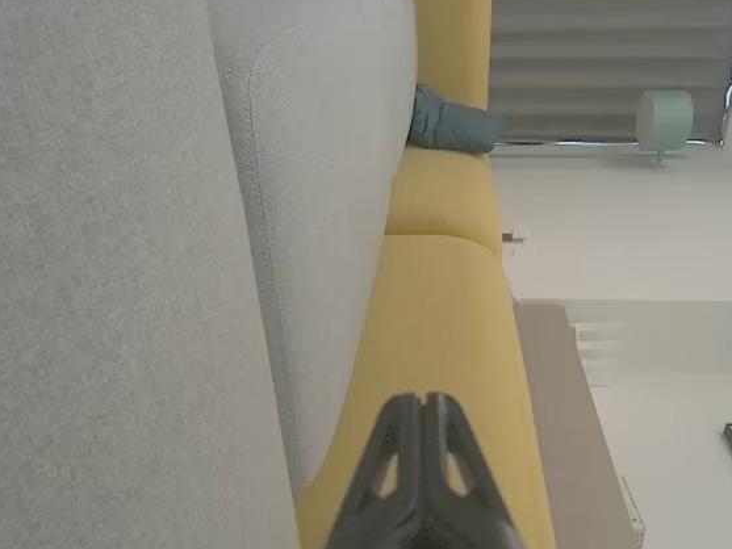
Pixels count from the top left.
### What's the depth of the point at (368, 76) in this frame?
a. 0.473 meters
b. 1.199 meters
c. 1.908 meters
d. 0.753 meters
b. 1.199 meters

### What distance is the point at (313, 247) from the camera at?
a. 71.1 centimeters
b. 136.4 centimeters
a. 71.1 centimeters

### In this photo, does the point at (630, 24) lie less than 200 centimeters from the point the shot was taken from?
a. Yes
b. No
b. No

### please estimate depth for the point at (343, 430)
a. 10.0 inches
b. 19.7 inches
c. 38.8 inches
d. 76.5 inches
c. 38.8 inches

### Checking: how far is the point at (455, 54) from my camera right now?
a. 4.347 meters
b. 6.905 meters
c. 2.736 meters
c. 2.736 meters

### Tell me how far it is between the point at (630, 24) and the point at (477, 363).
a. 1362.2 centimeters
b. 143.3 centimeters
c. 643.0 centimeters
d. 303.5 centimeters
d. 303.5 centimeters

